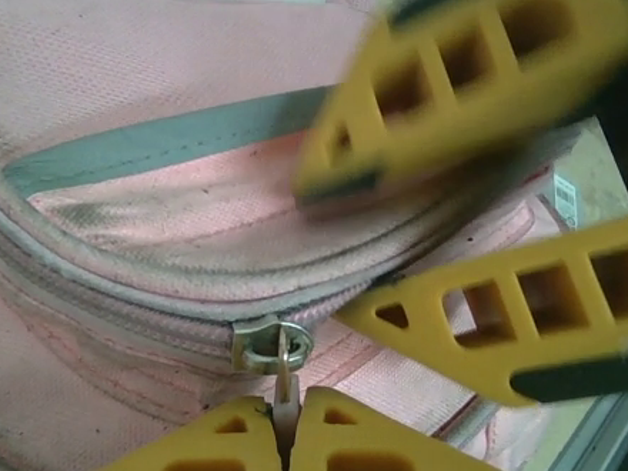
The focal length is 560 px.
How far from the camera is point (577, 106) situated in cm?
9.9

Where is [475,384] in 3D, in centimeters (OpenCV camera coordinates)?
(2.6, 2.4, 9.4)

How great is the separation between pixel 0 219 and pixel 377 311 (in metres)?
0.07

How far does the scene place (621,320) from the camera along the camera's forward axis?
3.29 inches

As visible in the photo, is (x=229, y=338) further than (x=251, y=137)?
No

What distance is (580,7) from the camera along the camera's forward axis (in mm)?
87

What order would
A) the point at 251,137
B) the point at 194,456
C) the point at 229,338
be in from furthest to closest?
the point at 251,137, the point at 229,338, the point at 194,456

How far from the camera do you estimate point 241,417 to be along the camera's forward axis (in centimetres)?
8.2

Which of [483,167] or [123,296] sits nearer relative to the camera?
[123,296]

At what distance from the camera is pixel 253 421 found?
0.265ft

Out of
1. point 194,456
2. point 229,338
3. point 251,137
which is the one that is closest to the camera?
point 194,456

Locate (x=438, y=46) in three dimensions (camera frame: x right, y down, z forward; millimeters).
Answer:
(21, -33, 97)

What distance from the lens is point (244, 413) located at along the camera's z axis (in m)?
0.08

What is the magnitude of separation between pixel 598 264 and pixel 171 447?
6.8 cm

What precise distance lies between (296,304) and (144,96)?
55mm

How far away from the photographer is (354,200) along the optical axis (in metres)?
0.11

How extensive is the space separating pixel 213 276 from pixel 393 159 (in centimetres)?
3.8

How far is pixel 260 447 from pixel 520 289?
0.156 ft

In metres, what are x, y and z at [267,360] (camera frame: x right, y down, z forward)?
(-0.008, 0.020, 0.091)

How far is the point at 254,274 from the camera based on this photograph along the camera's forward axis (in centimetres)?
9.3

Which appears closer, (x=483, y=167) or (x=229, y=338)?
(x=229, y=338)

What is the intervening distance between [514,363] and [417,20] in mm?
59

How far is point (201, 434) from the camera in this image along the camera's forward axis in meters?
0.08
